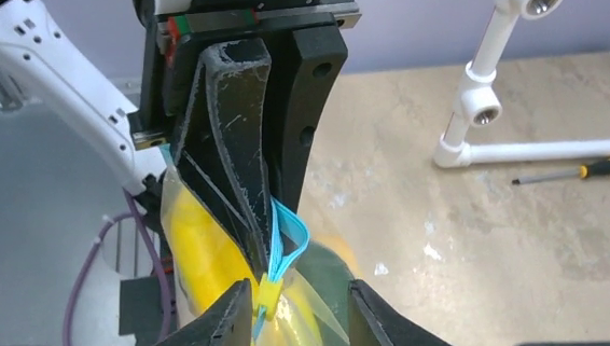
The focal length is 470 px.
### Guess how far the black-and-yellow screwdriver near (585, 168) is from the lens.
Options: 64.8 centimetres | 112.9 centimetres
64.8 centimetres

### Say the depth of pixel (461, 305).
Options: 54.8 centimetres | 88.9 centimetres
54.8 centimetres

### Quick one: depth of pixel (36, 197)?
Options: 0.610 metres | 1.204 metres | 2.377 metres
0.610 metres

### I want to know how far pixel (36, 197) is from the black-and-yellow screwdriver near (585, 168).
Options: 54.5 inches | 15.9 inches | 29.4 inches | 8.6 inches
29.4 inches

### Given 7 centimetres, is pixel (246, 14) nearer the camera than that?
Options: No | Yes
No

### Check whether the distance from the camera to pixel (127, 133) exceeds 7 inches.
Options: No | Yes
Yes

